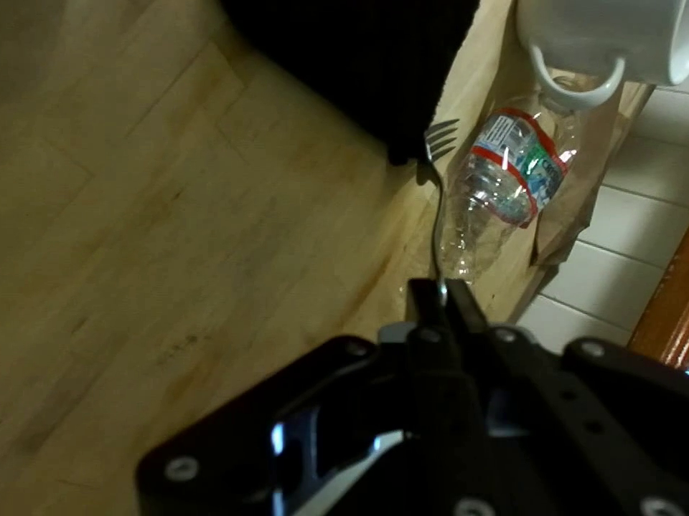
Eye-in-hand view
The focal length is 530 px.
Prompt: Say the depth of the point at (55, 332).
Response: 18.6 cm

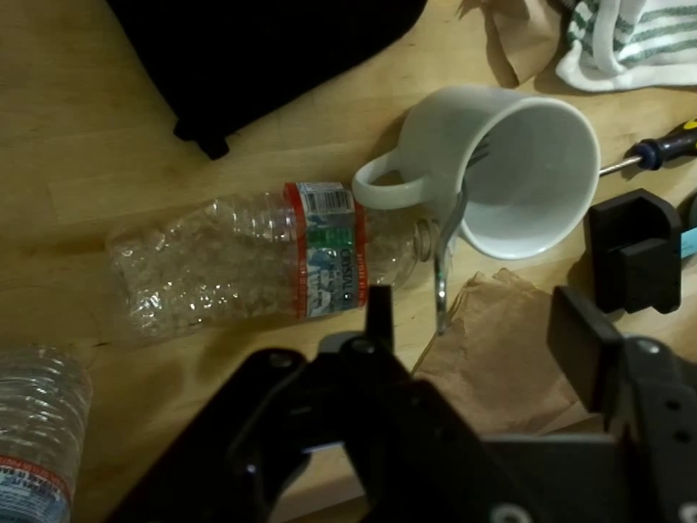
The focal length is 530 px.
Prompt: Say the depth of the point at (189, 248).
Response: 27.8 cm

